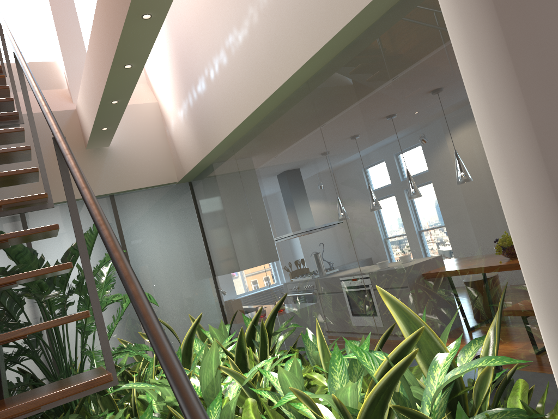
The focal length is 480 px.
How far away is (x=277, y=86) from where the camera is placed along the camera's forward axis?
2771 mm

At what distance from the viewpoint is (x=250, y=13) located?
2.88 meters

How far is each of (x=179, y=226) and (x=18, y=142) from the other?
7.09 feet

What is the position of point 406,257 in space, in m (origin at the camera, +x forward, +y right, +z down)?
(2.33, 0.62, 0.23)

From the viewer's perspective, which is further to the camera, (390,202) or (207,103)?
(207,103)

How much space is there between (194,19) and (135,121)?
54.9 inches

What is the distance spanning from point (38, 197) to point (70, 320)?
0.78 metres

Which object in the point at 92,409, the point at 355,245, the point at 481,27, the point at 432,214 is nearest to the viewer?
the point at 481,27

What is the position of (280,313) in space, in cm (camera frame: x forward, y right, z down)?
(364, 1, 78)

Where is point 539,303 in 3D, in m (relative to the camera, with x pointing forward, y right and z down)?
(0.72, 0.39, 0.14)

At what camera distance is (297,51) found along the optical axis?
8.30 feet

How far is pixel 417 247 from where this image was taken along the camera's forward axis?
7.41ft

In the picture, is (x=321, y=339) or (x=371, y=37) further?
(x=321, y=339)

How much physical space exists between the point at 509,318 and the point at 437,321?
0.39 meters

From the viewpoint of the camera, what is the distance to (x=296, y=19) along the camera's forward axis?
2.49 m

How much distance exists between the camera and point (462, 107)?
189 cm

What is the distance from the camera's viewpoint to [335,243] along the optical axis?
283 centimetres

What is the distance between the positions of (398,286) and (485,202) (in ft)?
2.33

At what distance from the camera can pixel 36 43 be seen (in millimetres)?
5717

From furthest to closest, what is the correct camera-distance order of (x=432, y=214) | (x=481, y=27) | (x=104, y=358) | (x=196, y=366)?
(x=196, y=366), (x=432, y=214), (x=104, y=358), (x=481, y=27)

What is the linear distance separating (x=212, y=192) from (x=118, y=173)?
0.90 meters

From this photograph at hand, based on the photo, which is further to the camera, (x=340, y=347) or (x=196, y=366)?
(x=196, y=366)

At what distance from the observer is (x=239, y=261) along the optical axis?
415 cm
